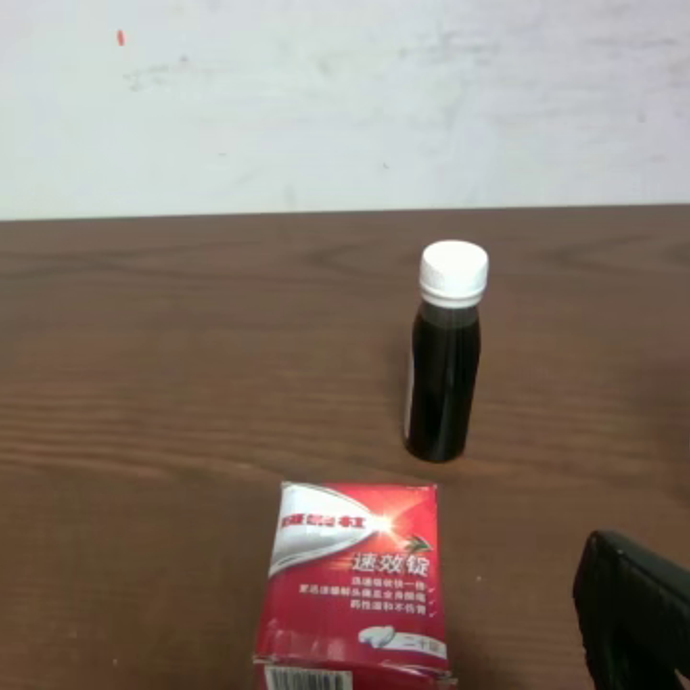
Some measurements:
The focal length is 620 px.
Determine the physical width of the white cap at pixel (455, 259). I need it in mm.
28 mm
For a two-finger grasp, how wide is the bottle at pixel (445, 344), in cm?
3.1 cm
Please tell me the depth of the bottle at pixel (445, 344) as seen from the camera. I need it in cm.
29.2 cm
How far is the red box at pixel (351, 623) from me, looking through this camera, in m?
0.196 m
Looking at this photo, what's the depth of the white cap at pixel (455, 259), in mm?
274 mm
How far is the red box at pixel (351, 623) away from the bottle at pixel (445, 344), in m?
0.143 m
